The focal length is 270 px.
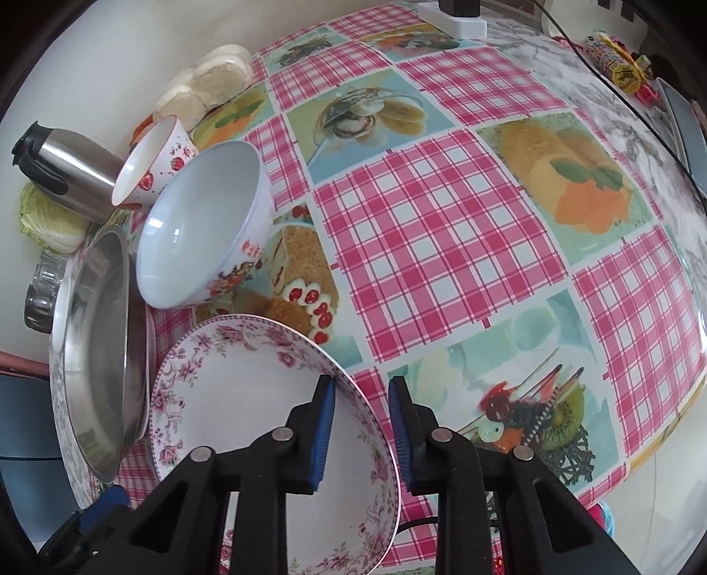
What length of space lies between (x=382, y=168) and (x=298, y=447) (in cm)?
16.8

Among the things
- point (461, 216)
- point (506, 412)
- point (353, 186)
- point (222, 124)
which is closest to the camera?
point (506, 412)

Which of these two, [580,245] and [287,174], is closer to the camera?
[580,245]

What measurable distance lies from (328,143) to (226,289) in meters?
0.137

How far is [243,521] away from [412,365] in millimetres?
110

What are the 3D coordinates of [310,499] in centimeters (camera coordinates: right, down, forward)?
(-2.8, 11.0, 13.0)

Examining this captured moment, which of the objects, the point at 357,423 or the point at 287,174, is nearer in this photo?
the point at 357,423

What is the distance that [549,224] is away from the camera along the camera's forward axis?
0.420ft

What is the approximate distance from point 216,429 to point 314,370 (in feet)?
0.304

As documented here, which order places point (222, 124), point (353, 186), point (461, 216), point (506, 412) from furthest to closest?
1. point (222, 124)
2. point (353, 186)
3. point (461, 216)
4. point (506, 412)

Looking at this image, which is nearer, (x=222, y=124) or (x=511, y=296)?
(x=511, y=296)

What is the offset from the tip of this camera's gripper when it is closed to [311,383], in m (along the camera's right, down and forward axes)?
(-0.026, 0.001, 0.011)

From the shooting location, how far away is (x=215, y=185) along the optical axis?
0.158m

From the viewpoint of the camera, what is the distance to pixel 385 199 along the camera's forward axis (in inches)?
6.27

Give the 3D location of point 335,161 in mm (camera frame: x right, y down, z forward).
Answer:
(-17, -110, 176)

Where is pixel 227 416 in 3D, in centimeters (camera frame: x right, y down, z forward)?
(-8.7, 6.9, 15.5)

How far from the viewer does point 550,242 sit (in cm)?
12.7

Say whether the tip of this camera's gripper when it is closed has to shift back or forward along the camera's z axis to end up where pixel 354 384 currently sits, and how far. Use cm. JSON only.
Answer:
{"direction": "back", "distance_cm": 1.8}

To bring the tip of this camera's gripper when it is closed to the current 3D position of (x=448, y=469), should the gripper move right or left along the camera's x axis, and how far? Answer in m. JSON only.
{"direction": "right", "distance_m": 0.023}

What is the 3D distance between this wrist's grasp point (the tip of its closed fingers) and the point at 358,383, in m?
0.013

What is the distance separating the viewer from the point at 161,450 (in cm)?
14.5

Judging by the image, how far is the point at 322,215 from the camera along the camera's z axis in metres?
0.169

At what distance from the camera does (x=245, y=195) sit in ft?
0.483

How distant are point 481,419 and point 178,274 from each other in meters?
0.208

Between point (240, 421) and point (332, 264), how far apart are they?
0.378 feet

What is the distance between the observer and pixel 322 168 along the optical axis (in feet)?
0.583

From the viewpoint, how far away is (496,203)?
0.140 m
